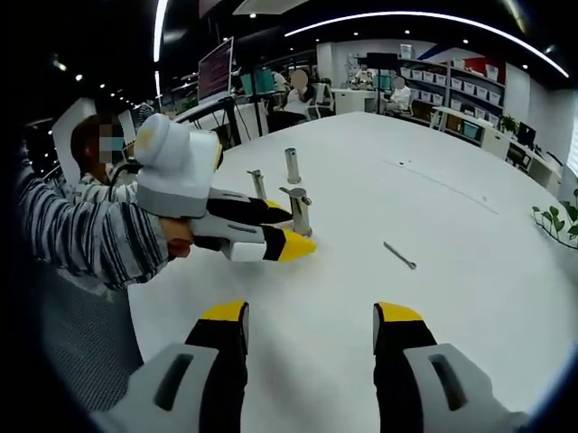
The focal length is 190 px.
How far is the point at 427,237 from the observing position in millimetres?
221

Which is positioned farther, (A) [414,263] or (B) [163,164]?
(A) [414,263]

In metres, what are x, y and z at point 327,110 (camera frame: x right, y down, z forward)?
(0.504, -2.073, 3.157)

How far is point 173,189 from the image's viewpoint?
11.1 centimetres

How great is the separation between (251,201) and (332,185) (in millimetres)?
173

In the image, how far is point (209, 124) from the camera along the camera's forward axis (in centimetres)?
160.1

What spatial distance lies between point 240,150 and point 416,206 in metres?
0.508

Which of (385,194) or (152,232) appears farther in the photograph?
(385,194)

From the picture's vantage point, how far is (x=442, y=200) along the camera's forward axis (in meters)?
0.277

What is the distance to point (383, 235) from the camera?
0.234 metres

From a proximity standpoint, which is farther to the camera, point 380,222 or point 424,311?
point 380,222

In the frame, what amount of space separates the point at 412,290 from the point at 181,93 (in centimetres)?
559.7

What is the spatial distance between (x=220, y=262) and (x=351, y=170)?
29.8cm

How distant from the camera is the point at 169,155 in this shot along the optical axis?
10.0 centimetres

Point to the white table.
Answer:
(470, 271)

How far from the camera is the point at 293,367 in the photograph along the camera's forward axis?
129 millimetres

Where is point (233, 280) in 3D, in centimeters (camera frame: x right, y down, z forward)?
(-7.8, 6.9, 20.5)

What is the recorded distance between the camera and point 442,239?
8.43 inches
